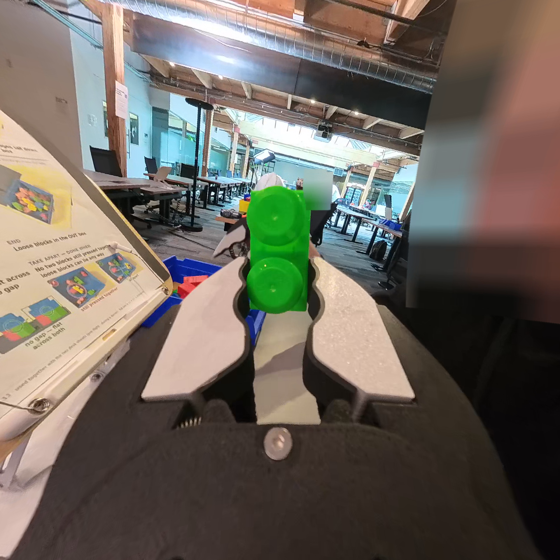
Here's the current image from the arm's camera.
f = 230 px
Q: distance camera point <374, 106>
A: Its depth is about 12.0 feet.
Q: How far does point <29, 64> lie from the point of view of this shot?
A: Depth: 15.4 feet.
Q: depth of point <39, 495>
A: It's roughly 0.8 feet from the lens.
